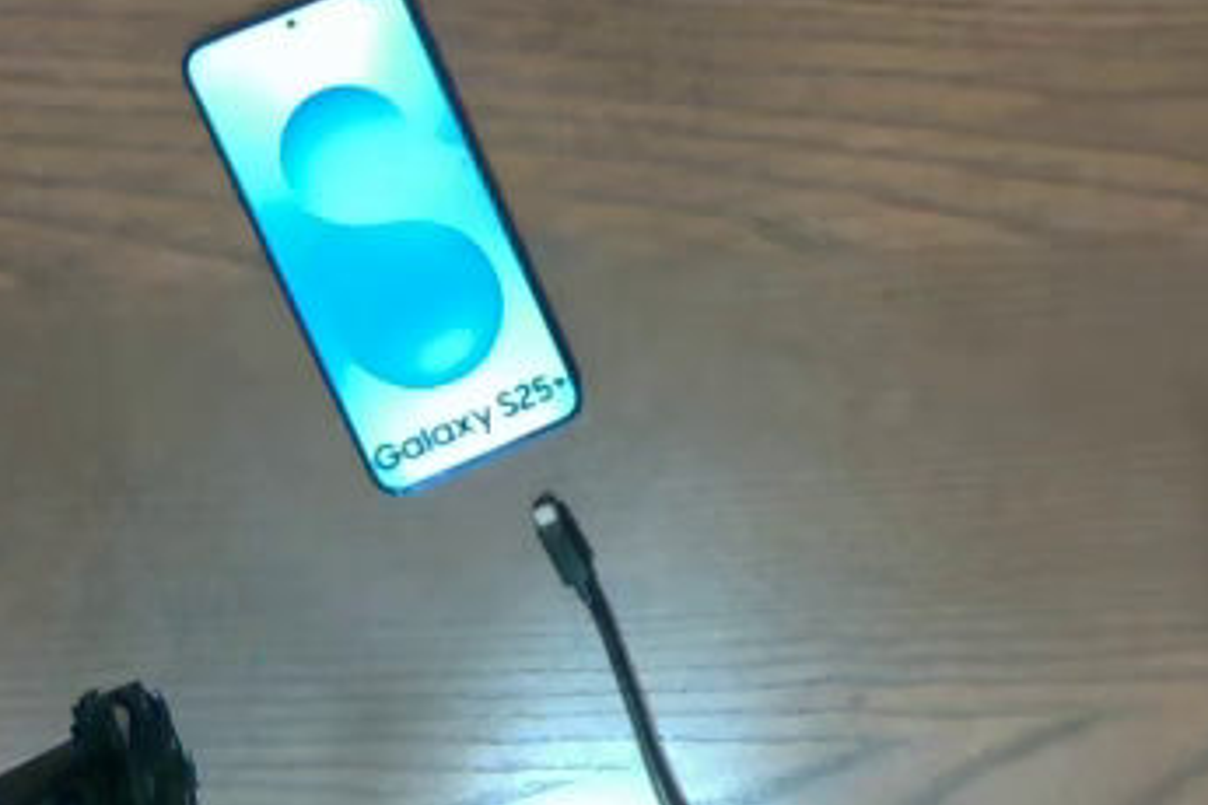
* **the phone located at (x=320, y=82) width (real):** 7.5 centimetres
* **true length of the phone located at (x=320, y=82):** 15.4 centimetres
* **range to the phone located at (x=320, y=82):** 36.0 centimetres
